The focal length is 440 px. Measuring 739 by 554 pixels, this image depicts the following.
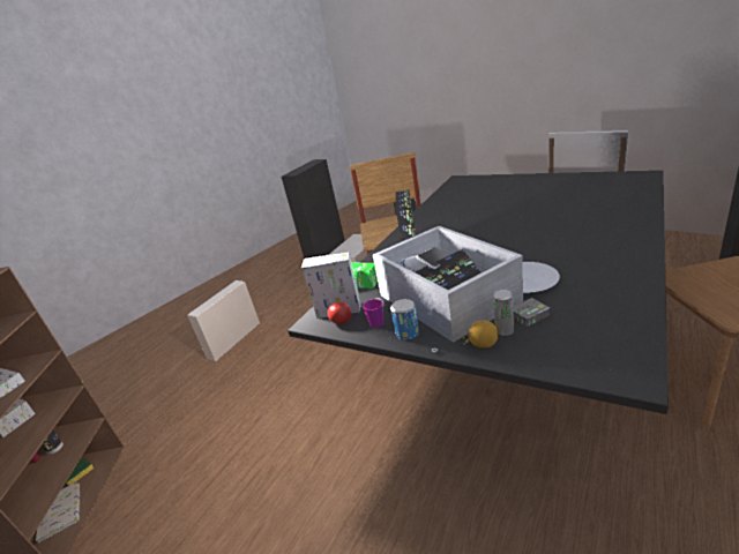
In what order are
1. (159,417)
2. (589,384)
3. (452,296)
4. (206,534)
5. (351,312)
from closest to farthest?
(589,384)
(452,296)
(351,312)
(206,534)
(159,417)

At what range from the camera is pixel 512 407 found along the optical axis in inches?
76.16

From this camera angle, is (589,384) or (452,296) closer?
(589,384)

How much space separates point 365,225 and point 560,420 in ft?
5.375

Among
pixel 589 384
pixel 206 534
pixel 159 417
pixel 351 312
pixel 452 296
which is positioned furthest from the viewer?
pixel 159 417

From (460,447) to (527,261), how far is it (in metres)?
0.801

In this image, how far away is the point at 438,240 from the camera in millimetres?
1681

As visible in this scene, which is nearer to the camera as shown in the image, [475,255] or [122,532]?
[475,255]

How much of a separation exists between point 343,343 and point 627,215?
4.342ft

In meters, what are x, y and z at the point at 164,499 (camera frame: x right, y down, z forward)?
(-0.858, 0.931, 1.847)

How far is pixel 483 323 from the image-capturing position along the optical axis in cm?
124.9

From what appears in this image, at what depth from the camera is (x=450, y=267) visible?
1469mm

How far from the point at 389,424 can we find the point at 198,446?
91.4 cm

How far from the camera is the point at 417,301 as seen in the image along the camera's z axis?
55.73 inches

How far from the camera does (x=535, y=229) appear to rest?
1891 mm

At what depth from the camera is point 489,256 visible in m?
1.476

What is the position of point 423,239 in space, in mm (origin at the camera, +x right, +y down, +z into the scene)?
(200, -140, 1640)

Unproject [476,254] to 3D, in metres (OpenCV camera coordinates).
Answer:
(0.370, -0.078, 1.529)

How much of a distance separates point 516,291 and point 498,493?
2.514 feet

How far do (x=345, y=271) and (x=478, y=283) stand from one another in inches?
17.55

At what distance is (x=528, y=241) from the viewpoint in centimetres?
180.0

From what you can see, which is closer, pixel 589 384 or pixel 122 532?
pixel 589 384

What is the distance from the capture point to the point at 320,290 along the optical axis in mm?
1523
